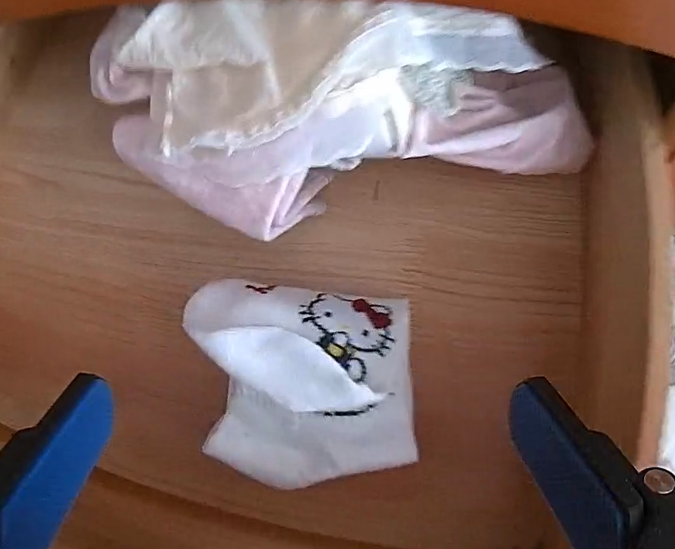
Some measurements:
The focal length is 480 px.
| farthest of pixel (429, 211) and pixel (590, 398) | pixel (429, 211) |
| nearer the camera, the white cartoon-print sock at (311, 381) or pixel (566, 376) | white cartoon-print sock at (311, 381) |
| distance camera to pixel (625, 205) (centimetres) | 15.9 |
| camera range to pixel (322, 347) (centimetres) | 16.4 |
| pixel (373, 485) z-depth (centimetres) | 18.6 |
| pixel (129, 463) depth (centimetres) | 19.5 |
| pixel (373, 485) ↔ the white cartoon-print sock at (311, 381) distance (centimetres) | 7.1 |
